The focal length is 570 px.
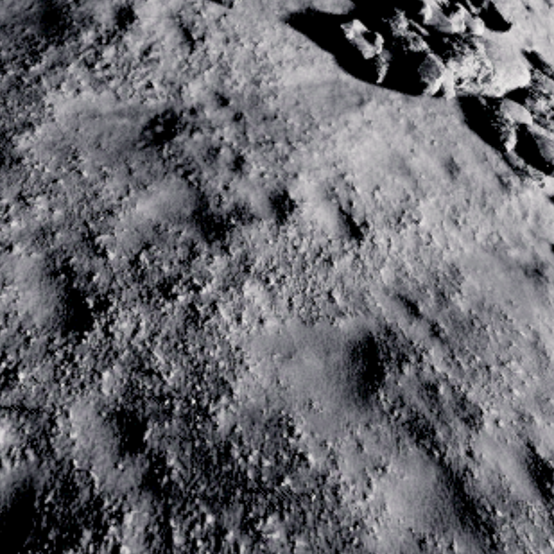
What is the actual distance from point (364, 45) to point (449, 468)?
27.7 feet

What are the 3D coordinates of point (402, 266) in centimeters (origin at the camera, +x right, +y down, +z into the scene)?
(157, -8, 809)

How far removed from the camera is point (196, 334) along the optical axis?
18.4 ft

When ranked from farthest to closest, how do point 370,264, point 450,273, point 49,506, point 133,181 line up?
1. point 450,273
2. point 370,264
3. point 133,181
4. point 49,506

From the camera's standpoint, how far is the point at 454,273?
336 inches

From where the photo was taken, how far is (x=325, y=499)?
15.6ft

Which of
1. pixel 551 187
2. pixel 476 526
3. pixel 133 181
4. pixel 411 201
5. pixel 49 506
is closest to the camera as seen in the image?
pixel 49 506

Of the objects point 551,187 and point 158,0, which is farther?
point 551,187

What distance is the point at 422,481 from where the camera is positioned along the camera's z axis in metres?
5.35

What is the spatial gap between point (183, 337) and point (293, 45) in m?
7.21

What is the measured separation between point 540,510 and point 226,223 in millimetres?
4378

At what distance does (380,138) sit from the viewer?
1019 centimetres

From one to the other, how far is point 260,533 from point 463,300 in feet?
15.7

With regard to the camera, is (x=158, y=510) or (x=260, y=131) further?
(x=260, y=131)

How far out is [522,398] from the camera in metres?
6.92

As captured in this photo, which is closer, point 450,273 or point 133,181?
point 133,181

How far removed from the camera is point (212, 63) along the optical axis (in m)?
9.51

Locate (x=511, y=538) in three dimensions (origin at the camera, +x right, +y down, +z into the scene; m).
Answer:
(2.03, 2.34, 5.27)

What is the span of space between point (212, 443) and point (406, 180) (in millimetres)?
6175

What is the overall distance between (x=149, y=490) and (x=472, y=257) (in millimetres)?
6383

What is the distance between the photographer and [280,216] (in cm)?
752

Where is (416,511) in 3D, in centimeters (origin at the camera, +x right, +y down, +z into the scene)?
(118, 206, 505)

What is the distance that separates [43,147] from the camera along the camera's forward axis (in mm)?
6715
